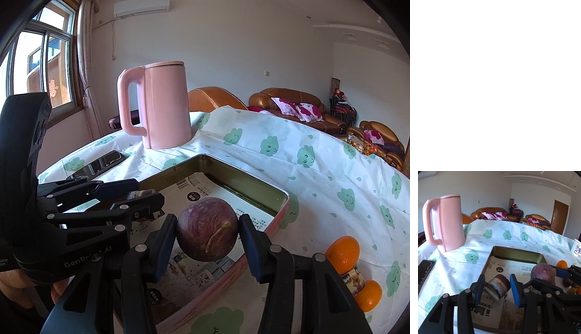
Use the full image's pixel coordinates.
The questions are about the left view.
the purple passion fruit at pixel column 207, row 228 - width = 1.7 in
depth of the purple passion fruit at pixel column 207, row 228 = 3.8 in
